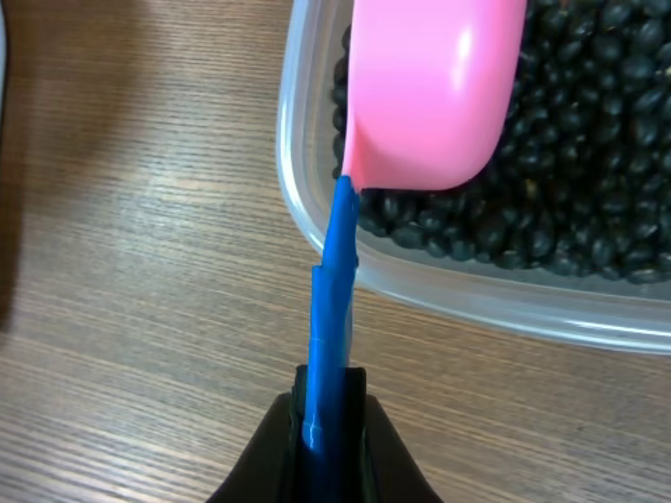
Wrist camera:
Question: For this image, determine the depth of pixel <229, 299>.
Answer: 206 mm

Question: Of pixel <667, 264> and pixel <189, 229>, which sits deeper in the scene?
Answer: pixel <189, 229>

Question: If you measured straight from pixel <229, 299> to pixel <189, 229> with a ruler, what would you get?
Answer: 38 mm

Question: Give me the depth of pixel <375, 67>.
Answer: 108 mm

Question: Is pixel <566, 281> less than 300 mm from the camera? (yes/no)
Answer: yes

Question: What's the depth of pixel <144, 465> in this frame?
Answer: 216 mm

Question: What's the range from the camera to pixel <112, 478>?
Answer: 220 mm

